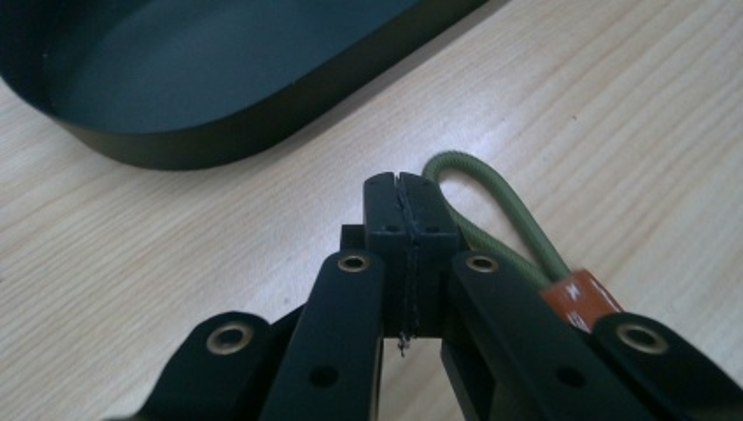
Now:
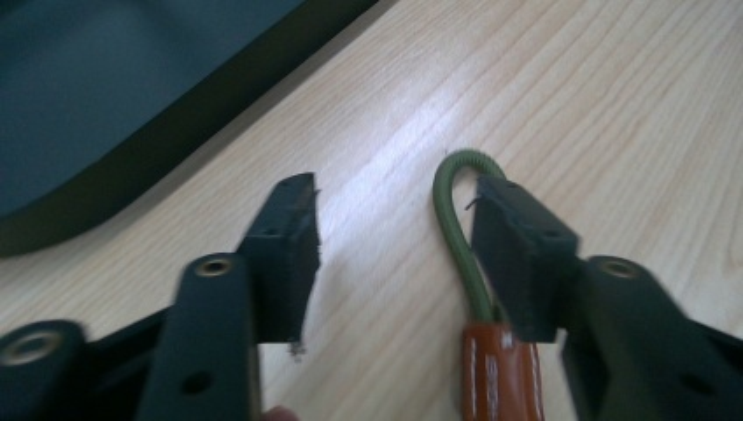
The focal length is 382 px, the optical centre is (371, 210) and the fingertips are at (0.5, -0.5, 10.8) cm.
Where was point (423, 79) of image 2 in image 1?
[518, 81]
